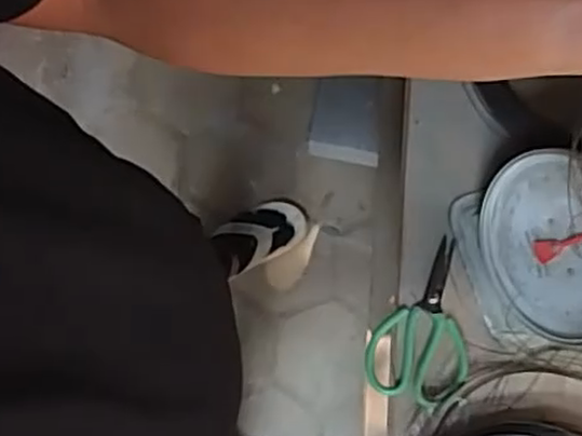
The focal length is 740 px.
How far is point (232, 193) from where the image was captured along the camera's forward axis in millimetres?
1573

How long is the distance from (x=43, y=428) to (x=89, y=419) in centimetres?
2.8

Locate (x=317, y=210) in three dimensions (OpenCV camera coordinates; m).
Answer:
(0.056, -0.015, 1.539)

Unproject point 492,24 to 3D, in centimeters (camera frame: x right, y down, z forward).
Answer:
(8.3, -7.9, 30.0)

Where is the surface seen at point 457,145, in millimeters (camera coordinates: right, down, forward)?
(191, -84, 847)

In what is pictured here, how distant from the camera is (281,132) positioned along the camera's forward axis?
5.197 feet

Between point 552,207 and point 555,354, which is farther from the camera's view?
point 555,354

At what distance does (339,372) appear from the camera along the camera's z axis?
145.4 centimetres

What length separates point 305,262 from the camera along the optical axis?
149.6 centimetres

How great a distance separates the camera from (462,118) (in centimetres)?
84.2

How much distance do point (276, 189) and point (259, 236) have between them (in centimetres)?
12.7

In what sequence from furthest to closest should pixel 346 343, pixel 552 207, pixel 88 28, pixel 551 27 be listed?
pixel 346 343
pixel 552 207
pixel 88 28
pixel 551 27

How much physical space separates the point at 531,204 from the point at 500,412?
0.222 metres

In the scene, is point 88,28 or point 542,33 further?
point 88,28

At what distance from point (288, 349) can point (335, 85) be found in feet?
1.755

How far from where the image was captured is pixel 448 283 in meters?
0.803

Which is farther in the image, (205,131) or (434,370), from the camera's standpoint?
(205,131)

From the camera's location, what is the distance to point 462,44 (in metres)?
0.311

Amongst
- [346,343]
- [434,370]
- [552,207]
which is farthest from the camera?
[346,343]

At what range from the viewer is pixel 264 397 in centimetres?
147.1

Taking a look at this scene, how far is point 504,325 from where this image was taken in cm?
76.9

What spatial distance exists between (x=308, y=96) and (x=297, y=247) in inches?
12.53

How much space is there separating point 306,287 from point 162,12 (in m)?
1.178
